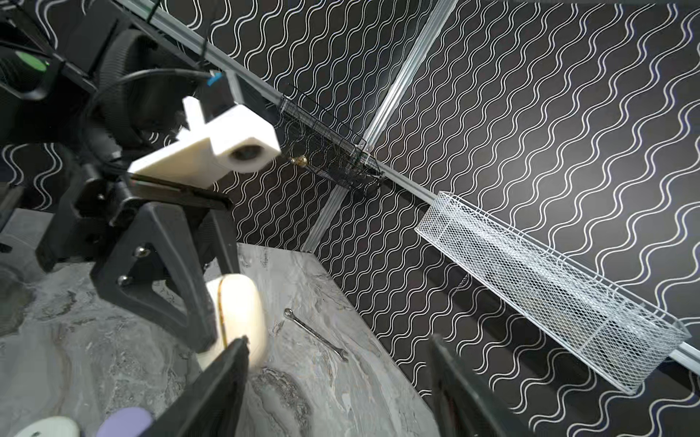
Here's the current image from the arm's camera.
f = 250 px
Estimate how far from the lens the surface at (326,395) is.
about 0.449 m
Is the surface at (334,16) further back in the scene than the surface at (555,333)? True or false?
true
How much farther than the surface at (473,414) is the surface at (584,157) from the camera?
about 0.458 m
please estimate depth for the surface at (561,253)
about 0.513 m
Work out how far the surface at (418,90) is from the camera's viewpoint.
about 0.817 m
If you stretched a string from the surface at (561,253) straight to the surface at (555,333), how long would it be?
about 0.199 m
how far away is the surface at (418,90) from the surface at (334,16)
about 0.351 m
